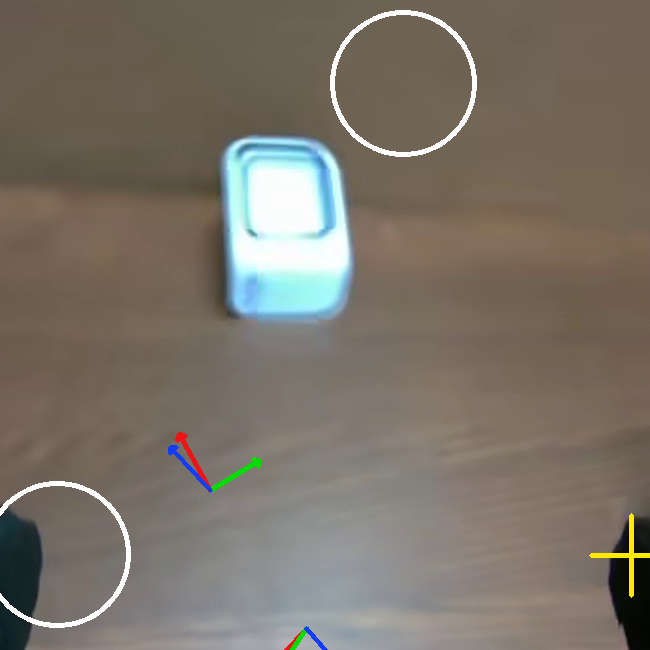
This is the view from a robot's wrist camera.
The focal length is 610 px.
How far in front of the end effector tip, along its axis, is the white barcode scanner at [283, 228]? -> approximately 15.0 inches
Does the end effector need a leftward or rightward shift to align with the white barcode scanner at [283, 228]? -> left
